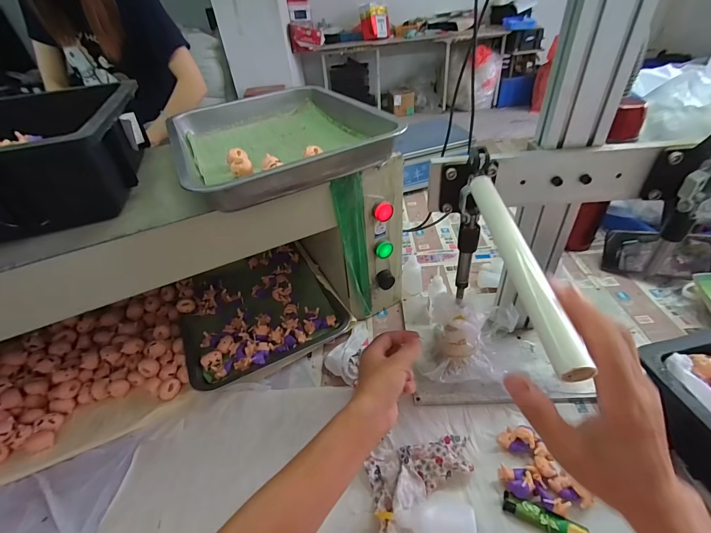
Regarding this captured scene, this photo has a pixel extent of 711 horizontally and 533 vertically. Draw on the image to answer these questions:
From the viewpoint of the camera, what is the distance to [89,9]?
79.4 cm

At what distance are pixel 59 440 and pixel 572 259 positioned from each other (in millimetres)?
902

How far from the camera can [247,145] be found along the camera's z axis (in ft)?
1.700

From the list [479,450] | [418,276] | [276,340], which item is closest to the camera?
[479,450]

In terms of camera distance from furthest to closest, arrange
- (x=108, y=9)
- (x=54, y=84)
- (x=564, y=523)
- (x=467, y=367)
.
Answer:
1. (x=54, y=84)
2. (x=108, y=9)
3. (x=467, y=367)
4. (x=564, y=523)

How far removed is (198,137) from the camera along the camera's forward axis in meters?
0.548

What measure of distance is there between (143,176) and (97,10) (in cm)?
69.2

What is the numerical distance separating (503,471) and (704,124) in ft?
2.186

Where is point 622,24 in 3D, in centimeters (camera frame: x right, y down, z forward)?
(22.8, -20.8, 28.4)

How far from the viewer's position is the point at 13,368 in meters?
0.488

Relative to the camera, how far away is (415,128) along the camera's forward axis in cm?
89.3

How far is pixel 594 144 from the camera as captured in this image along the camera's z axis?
348mm

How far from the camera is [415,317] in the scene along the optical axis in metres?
0.576

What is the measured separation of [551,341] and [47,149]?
0.455 meters

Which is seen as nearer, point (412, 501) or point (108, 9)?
point (412, 501)

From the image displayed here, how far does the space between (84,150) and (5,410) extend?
1.366ft

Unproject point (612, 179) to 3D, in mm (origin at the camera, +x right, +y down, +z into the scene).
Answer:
(278, -94, 358)

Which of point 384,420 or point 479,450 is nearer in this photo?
point 384,420

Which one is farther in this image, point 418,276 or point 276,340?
point 418,276

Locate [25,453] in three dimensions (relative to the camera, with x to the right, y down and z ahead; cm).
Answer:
(-44.3, 25.1, 44.5)

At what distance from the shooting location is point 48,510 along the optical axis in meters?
0.392

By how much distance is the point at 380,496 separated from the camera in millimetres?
384

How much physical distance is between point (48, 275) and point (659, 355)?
679 millimetres
